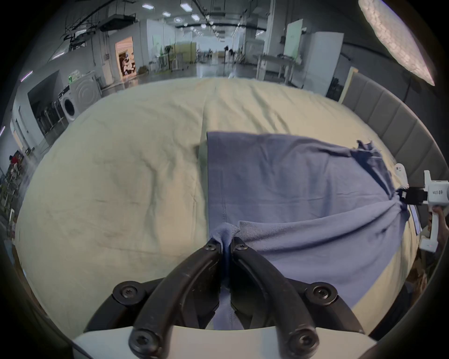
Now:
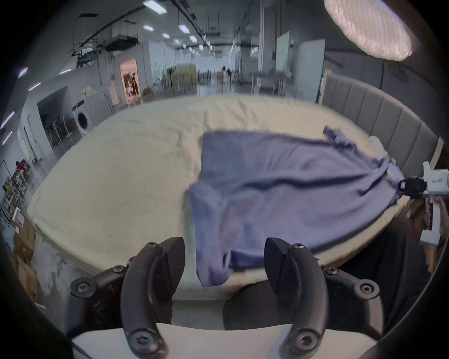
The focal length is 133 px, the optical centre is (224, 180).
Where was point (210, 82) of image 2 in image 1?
[211, 61]
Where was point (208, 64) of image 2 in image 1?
[209, 43]
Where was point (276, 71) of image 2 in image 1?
[284, 56]
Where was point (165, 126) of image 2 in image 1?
[127, 150]
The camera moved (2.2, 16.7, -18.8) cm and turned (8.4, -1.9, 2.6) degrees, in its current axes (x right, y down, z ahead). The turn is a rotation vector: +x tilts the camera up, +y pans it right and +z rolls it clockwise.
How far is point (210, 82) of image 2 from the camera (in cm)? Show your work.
In image 1: (211, 61)
Lens distortion: too large to triangulate
Depth ≈ 524.5 cm
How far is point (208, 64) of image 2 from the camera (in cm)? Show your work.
In image 1: (209, 43)
Lens distortion: too large to triangulate
Depth ≈ 463.1 cm
